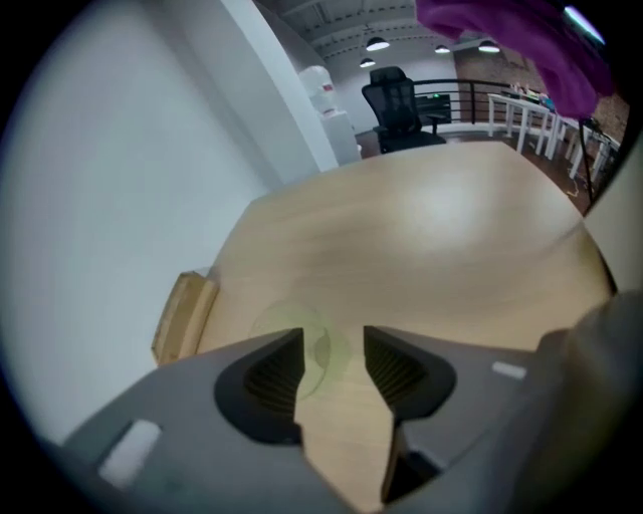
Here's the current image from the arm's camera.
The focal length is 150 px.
distance from camera to the point at (297, 141): 61.1 cm
the point at (432, 321) observed depth: 13.9 cm
the mug at (320, 349) z-depth: 16.7 cm
measured depth of the point at (326, 222): 30.2 cm
distance the point at (297, 141) to the mug at (320, 349): 80.0 cm
the point at (387, 243) camera distance: 22.0 cm
the point at (404, 271) vs the point at (373, 184) nearer: the point at (404, 271)
the point at (258, 153) observed depth: 63.6 cm
